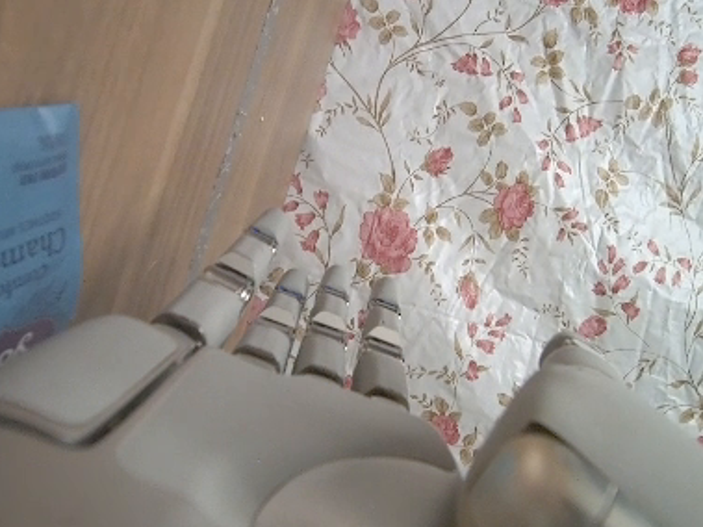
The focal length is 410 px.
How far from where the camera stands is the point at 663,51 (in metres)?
0.584

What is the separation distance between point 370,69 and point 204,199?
1.245 feet

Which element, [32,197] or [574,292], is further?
[574,292]

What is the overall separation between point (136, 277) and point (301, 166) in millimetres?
367

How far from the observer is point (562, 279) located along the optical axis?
0.565 m

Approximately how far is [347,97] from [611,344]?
1.574 feet

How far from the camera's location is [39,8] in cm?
10.7

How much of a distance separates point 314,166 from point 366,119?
90mm

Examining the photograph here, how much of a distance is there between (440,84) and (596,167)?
0.244 m

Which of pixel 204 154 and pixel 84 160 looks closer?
pixel 84 160

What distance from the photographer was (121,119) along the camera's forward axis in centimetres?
15.2

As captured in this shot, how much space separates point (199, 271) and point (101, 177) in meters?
0.136

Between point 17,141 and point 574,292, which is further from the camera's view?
point 574,292

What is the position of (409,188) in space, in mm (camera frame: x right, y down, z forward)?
(77, -92, 553)

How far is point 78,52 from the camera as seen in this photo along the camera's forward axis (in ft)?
0.405

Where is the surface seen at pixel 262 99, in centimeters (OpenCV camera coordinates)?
(-6.4, -10.9, 30.4)

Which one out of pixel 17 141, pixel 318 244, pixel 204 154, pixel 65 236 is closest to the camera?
pixel 17 141

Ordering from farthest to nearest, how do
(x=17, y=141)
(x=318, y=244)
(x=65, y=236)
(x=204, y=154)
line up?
(x=318, y=244) → (x=204, y=154) → (x=65, y=236) → (x=17, y=141)

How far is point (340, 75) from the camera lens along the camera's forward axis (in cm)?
54.8

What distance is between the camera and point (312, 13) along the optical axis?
14.93 inches

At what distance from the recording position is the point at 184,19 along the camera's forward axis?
0.173 metres

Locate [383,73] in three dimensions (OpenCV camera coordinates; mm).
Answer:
(42, -231, 555)

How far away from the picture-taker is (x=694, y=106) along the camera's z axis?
0.585 meters
